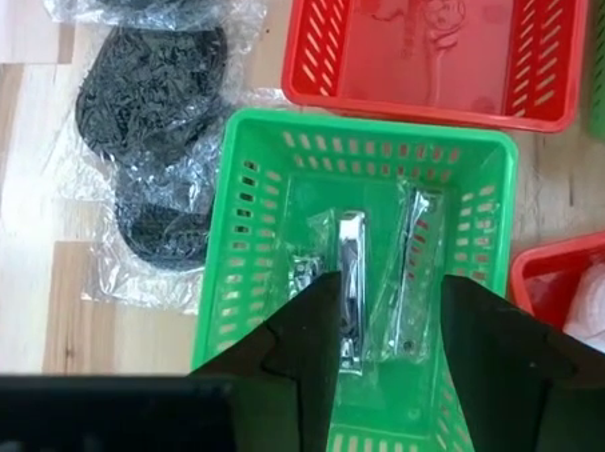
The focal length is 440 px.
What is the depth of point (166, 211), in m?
0.217
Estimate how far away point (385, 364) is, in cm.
21.0
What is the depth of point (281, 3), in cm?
23.6
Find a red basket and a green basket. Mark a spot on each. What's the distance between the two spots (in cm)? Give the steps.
Red basket: pixel (446, 47), depth: about 22.4 cm
Green basket: pixel (310, 164), depth: about 21.1 cm
Offset in the image plane: about 9.3 cm
Depth offset = 22.4 - 21.1 = 1.3 cm
Distance = sqrt(offset in the image plane^2 + depth offset^2) = sqrt(9.3^2 + 1.3^2) = 9.4 cm
